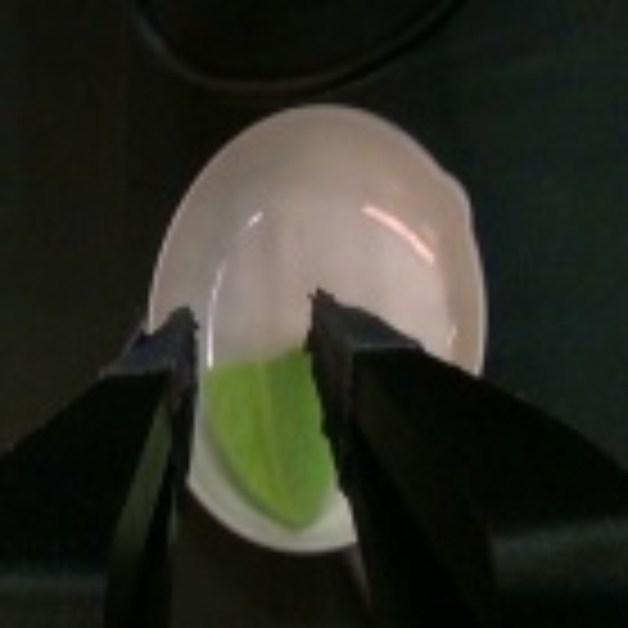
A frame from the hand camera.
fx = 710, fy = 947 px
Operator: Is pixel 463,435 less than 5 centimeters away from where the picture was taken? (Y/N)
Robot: N
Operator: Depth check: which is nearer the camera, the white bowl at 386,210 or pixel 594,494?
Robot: pixel 594,494
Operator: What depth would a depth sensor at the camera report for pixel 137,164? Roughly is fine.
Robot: 34 centimeters
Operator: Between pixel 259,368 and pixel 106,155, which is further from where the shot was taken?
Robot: pixel 106,155
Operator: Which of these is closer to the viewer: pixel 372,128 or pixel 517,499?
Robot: pixel 517,499
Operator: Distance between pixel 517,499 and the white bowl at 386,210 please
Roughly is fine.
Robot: 22 centimeters
